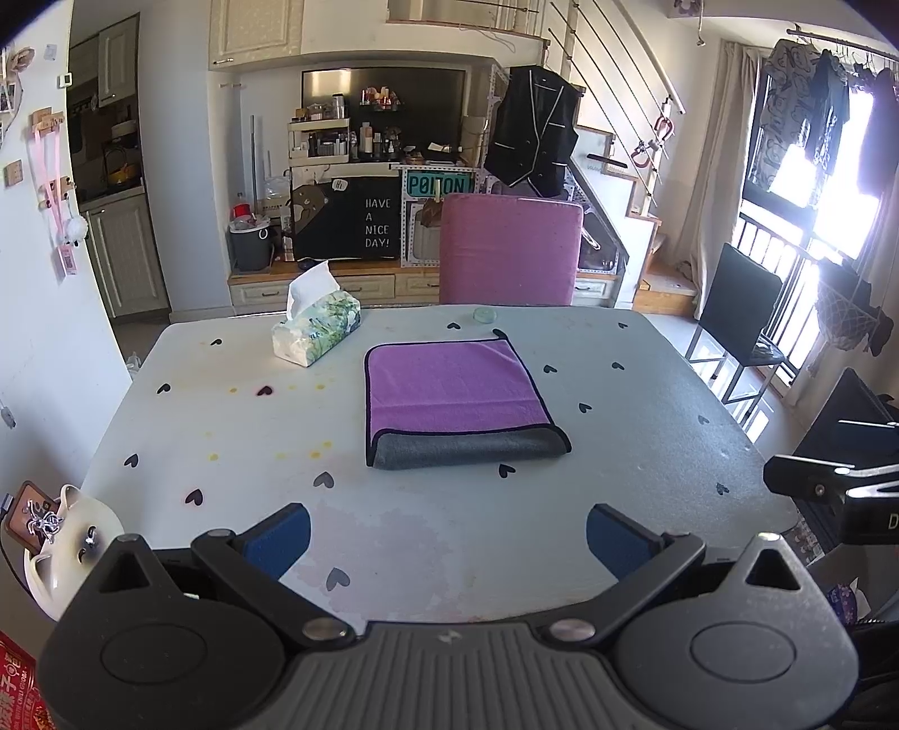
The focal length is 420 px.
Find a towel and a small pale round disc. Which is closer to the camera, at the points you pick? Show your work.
Towel: at (458, 402), depth ~ 68.2 cm
Small pale round disc: at (485, 315), depth ~ 90.6 cm
Compare the depths: 68.2 < 90.6
Answer: towel
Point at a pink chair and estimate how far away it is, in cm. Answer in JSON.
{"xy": [509, 250], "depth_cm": 200.5}
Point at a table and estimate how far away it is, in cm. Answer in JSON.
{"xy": [225, 450], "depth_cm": 56.6}
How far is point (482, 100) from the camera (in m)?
1.76
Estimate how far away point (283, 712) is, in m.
0.04
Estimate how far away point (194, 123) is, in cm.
144.1
